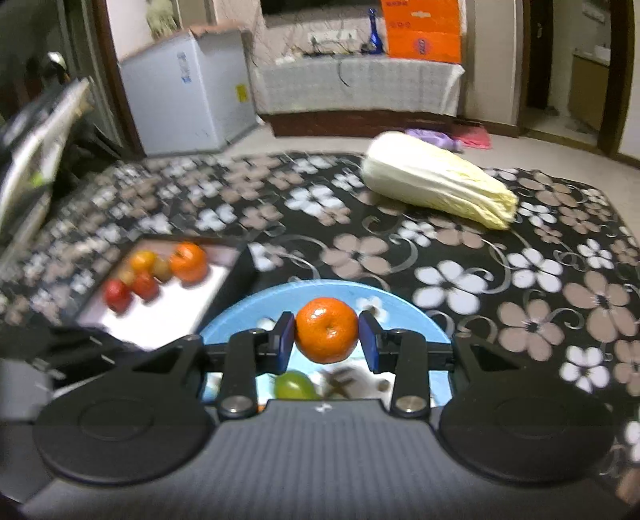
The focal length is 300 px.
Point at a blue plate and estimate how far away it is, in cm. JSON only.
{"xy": [239, 320], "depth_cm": 23.6}
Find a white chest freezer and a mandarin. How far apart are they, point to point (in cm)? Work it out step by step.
White chest freezer: at (187, 83), depth ~ 154.5 cm
Mandarin: at (326, 335), depth ~ 13.2 cm
Difference across the image ~ 138.5 cm
Depth difference = 154.5 - 13.2 = 141.3 cm
Distance = sqrt(difference across the image**2 + depth difference**2) = sqrt(138.5**2 + 141.3**2) = 197.9 cm
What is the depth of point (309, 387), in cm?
18.6
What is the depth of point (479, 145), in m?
1.55
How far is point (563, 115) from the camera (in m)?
2.23
